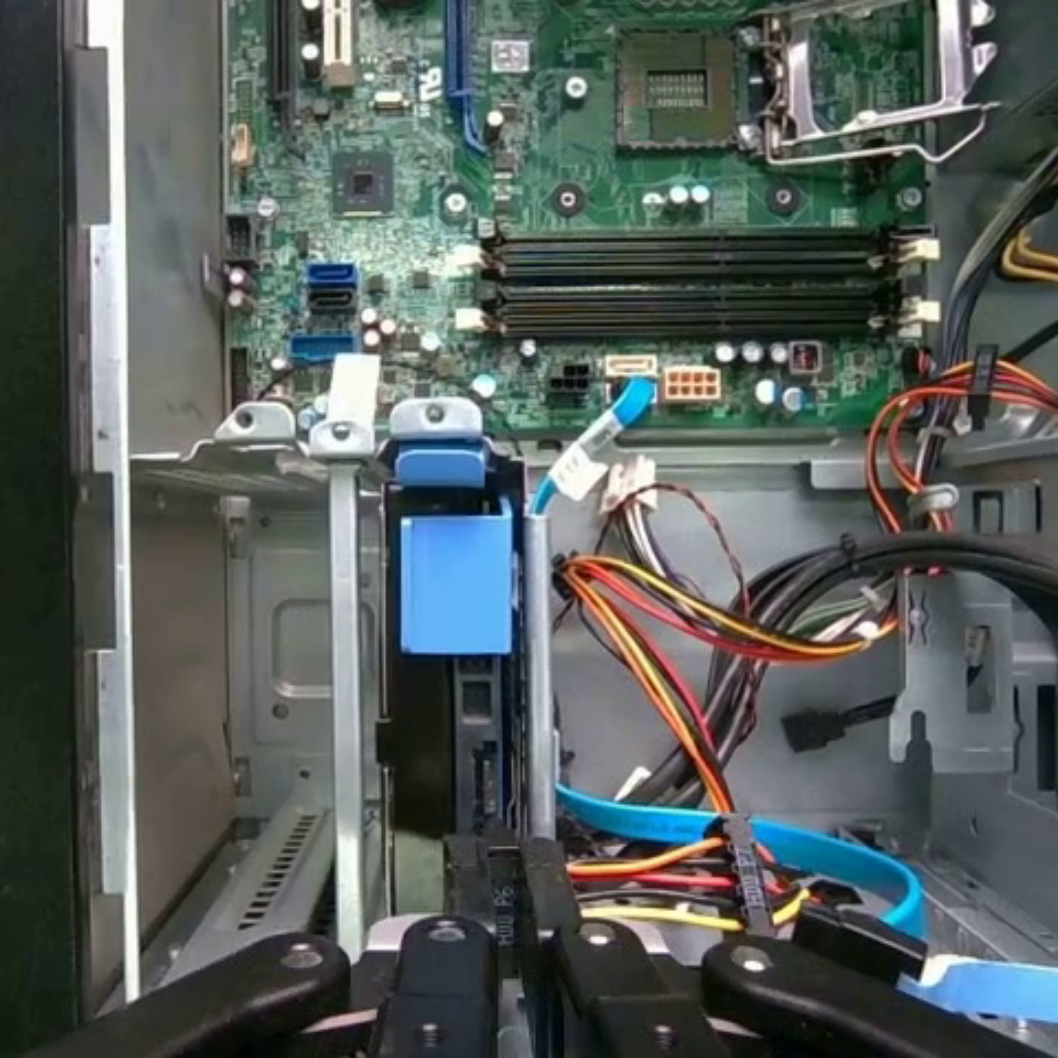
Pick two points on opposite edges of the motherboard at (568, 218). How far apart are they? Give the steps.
Physical size ≈ 24.1 cm
Opposite edges: (230, 218), (924, 218)
Size in pixels = 924 - 230 = 694 px
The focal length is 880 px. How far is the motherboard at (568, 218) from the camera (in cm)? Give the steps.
Depth = focal length · physical size / size in pixels = 880 · 24.1 / 694 = 30.6 cm
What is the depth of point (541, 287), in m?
0.300
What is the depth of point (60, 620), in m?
0.150
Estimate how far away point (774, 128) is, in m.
0.299
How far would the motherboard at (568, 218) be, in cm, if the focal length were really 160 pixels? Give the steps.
Depth = focal length · physical size / size in pixels = 160 · 24.1 / 694 = 5.6 cm
